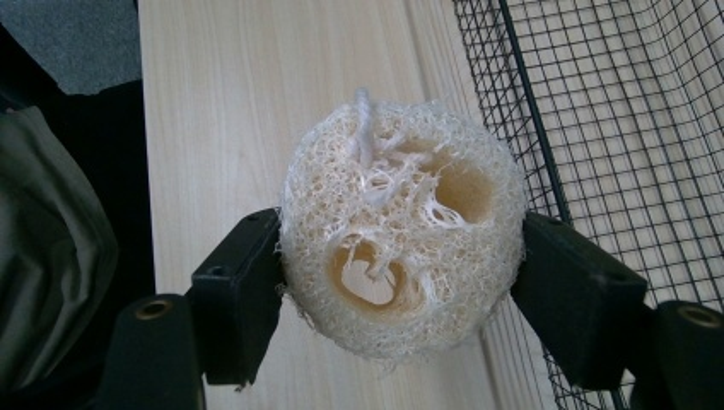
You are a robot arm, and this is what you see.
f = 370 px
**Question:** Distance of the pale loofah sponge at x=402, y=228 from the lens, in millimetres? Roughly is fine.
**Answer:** Maybe 71 mm.

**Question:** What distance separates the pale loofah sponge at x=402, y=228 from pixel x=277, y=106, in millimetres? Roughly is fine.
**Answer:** Best guess: 228 mm.

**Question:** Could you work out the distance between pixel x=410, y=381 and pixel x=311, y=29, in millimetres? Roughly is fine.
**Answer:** My estimate is 263 mm.

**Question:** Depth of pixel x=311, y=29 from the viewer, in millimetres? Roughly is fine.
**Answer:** I'd say 288 mm.

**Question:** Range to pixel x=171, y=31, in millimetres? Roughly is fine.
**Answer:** Somewhere near 291 mm.

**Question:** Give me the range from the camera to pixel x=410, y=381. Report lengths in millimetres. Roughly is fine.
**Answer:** It's roughly 234 mm from the lens.

